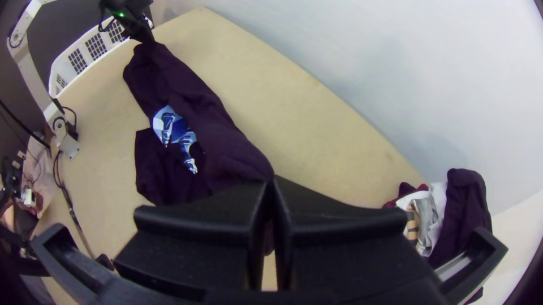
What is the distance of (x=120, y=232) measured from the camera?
0.893 feet

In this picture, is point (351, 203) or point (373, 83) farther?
point (373, 83)

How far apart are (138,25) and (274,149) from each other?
0.468m

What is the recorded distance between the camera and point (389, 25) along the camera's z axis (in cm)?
34.0

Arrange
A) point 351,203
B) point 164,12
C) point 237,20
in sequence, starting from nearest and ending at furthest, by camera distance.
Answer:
point 351,203 < point 237,20 < point 164,12

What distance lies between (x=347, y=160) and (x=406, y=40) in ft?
1.067

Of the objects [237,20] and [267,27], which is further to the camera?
[237,20]

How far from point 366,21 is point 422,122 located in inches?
12.23

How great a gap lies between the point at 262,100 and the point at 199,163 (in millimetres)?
221

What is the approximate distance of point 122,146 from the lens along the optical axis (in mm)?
363

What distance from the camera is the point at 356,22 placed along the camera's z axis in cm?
39.4

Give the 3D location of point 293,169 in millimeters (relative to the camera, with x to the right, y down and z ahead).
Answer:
(45, 85, 409)

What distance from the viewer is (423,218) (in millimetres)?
244

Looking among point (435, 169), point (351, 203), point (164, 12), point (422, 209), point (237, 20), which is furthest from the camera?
point (164, 12)

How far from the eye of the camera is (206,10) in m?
0.676

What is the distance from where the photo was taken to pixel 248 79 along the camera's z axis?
50.9 cm

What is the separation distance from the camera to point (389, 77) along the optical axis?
42.5 centimetres

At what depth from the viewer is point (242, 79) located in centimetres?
50.6

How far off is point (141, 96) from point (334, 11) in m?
0.539

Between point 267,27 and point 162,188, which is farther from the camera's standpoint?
point 267,27

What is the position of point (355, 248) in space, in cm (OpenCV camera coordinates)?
(2.0, 2.8, 3.6)

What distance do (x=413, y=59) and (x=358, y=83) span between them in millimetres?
183

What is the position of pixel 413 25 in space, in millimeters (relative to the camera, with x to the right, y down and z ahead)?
(311, -228, 295)
